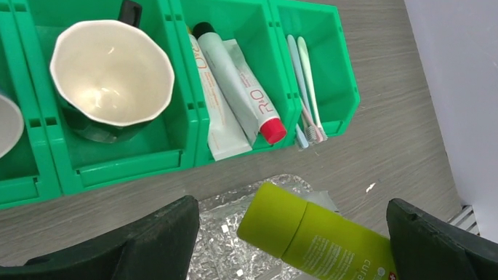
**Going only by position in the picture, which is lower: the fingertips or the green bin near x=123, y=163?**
The fingertips.

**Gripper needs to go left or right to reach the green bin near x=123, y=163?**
Left.

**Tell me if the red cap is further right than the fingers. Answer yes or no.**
No.

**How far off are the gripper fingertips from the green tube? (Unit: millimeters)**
28 mm.

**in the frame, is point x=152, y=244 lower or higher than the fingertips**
Lower.

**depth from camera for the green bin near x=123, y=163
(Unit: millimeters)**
294 mm.

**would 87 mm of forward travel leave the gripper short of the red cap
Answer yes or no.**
Yes.

